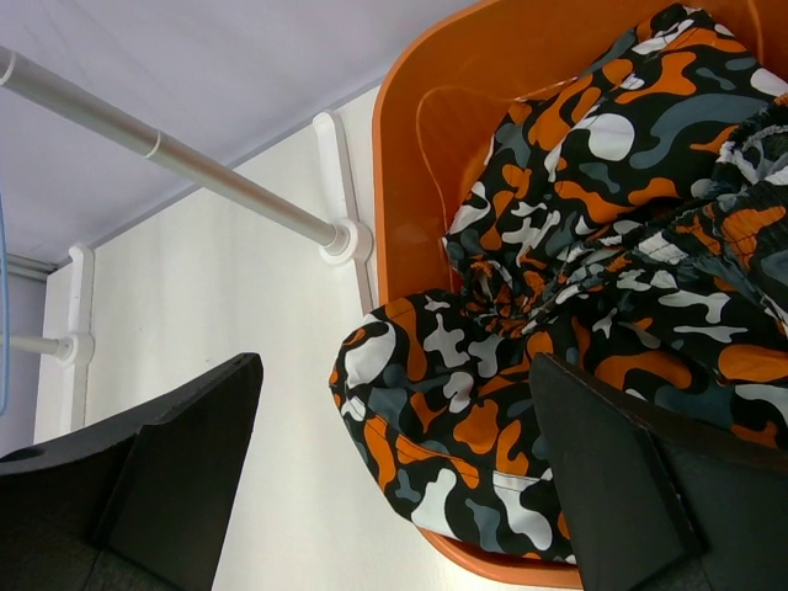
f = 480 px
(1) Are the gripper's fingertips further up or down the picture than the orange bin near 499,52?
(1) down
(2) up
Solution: (1)
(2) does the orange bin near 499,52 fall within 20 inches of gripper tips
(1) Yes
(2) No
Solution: (1)
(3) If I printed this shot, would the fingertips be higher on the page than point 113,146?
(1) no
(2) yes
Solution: (1)
